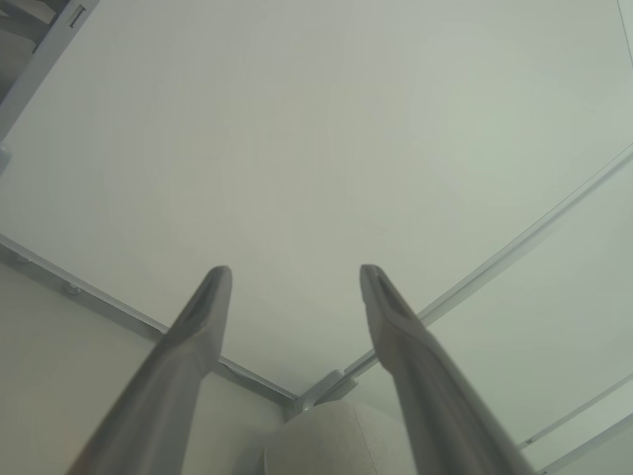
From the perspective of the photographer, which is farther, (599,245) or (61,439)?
(599,245)

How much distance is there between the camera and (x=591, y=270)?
964 mm

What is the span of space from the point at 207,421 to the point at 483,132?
2.974 feet

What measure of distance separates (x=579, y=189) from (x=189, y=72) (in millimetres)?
928

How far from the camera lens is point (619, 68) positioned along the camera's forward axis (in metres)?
0.692

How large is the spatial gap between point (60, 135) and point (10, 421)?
0.467m

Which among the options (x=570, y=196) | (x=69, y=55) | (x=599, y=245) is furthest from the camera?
(x=599, y=245)

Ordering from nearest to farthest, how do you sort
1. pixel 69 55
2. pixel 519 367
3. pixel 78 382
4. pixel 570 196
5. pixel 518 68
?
pixel 69 55, pixel 78 382, pixel 518 68, pixel 570 196, pixel 519 367

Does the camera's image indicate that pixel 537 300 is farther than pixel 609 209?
Yes

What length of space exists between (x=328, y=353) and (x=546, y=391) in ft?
3.260

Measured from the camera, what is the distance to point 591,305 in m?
1.050

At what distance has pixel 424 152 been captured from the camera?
693mm

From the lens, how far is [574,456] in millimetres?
1203

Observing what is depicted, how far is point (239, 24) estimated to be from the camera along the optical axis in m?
0.511

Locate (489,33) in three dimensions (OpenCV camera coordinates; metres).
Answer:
(0.319, -0.377, 0.608)

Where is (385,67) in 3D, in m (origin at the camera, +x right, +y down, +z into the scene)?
(0.124, -0.306, 0.595)

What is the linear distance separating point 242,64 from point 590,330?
53.91 inches

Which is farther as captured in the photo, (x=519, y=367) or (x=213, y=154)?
(x=519, y=367)

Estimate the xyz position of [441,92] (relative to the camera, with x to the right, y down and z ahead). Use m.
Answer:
(0.242, -0.281, 0.640)

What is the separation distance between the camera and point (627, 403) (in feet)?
3.979

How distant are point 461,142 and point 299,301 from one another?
0.514 m

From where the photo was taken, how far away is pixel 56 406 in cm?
50.9

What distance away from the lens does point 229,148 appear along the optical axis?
0.595 m
